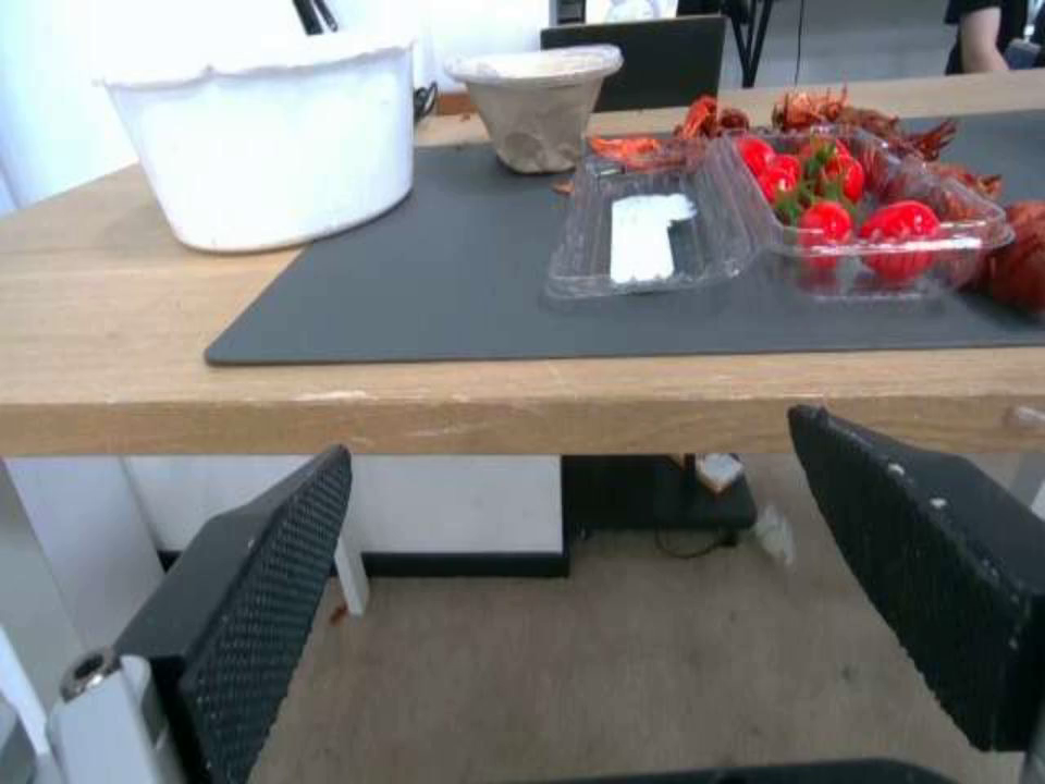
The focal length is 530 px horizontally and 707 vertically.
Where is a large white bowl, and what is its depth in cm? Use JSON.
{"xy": [272, 137], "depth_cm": 33.3}
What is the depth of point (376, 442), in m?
0.231
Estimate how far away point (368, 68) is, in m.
0.347
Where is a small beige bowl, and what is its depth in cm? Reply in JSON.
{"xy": [537, 100], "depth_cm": 40.2}
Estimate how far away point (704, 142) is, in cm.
39.2
